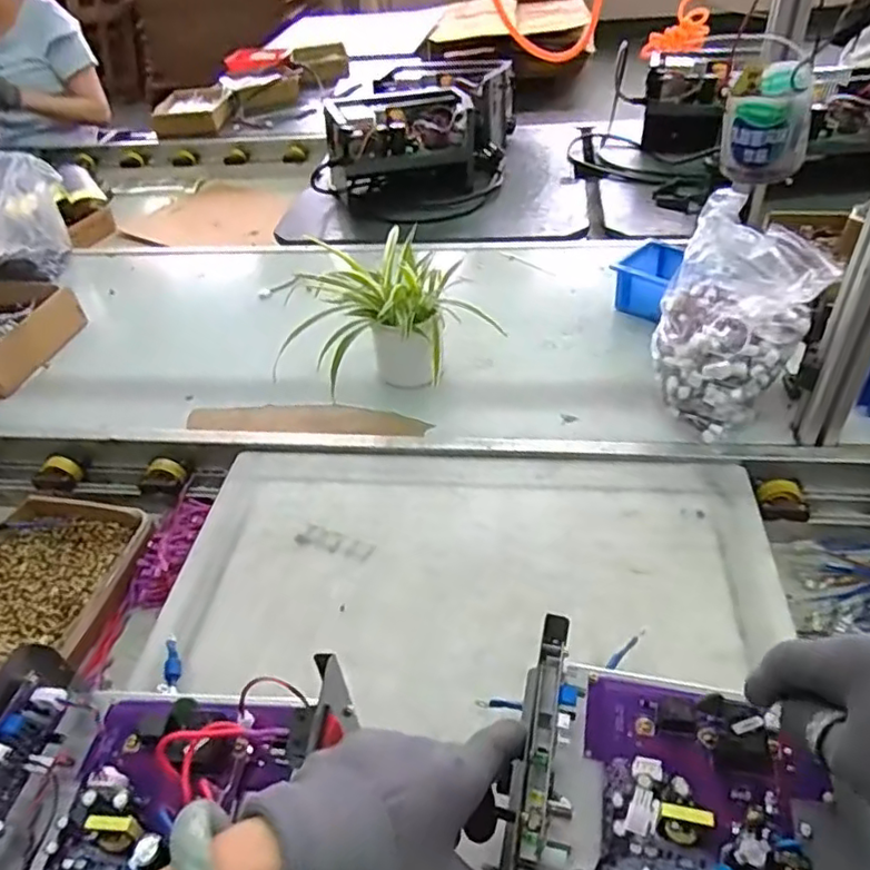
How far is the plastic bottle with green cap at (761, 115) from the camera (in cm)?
52.7
